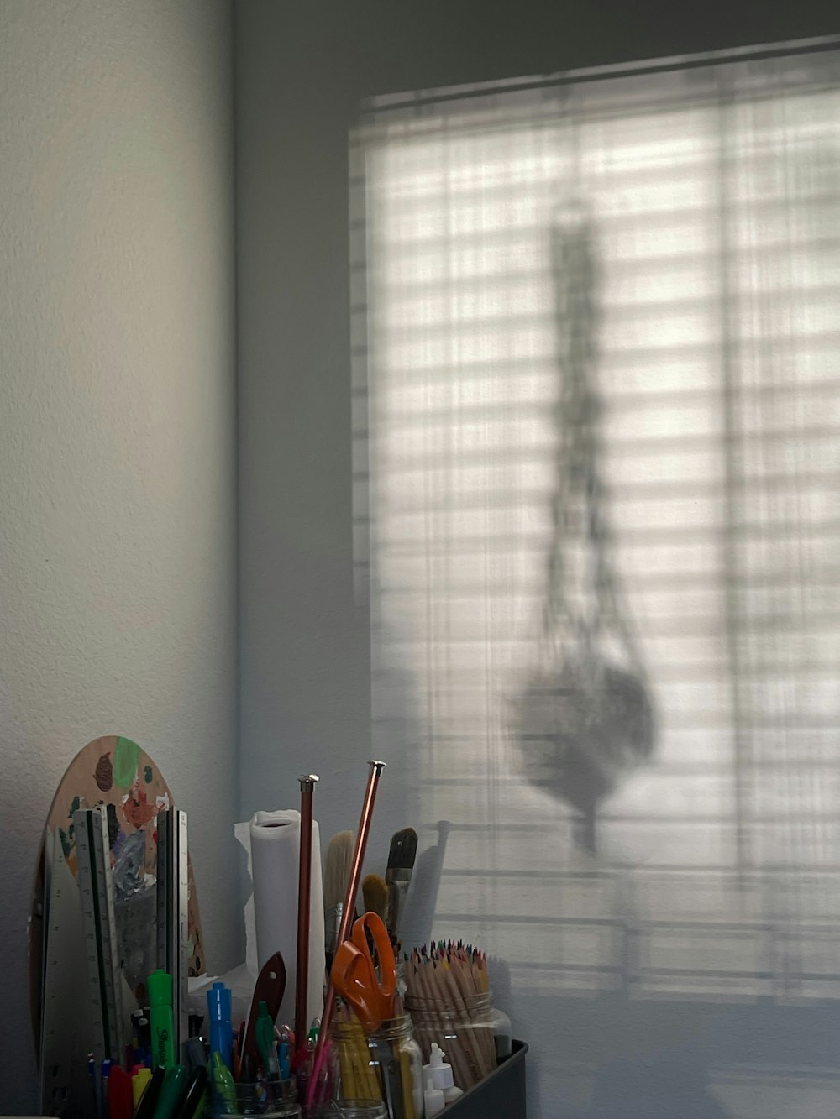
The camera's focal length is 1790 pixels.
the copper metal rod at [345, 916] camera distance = 177 cm
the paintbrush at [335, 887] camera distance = 195 cm
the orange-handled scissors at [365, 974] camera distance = 173 cm
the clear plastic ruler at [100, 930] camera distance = 162 cm
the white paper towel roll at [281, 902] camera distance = 184 cm
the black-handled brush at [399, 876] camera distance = 200 cm
